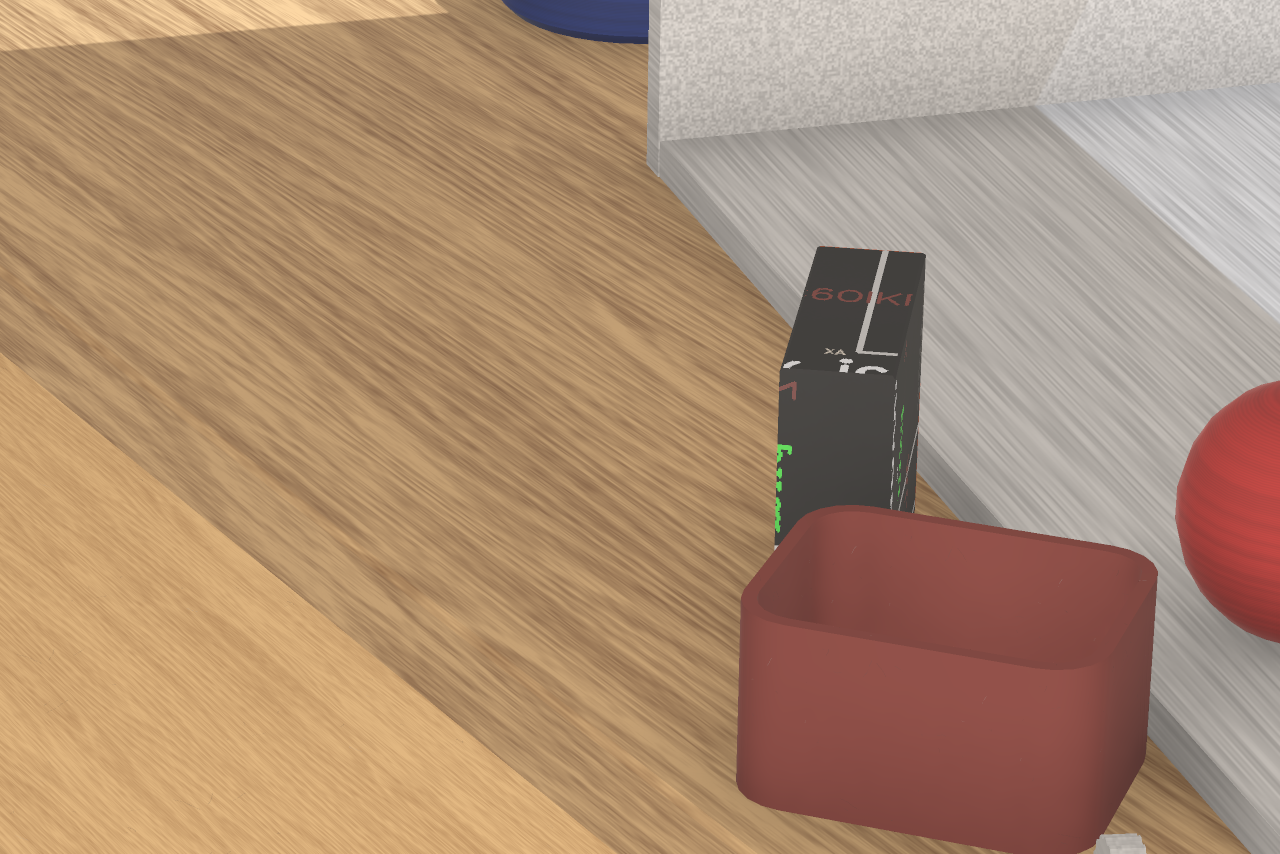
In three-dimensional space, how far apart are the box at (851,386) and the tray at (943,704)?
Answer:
0.11 m
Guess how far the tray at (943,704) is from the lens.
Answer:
1.08 m
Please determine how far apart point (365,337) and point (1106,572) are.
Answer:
0.31 m
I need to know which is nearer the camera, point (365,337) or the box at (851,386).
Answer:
the box at (851,386)
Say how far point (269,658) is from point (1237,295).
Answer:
1.95 m
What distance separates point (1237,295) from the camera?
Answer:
1.37 m
